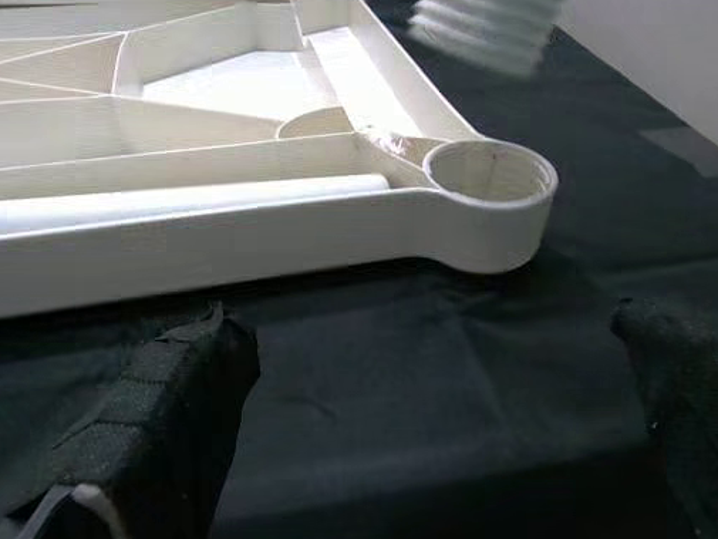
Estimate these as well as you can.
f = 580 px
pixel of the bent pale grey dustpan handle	Not in this picture
measured depth of the socket	0.24 meters
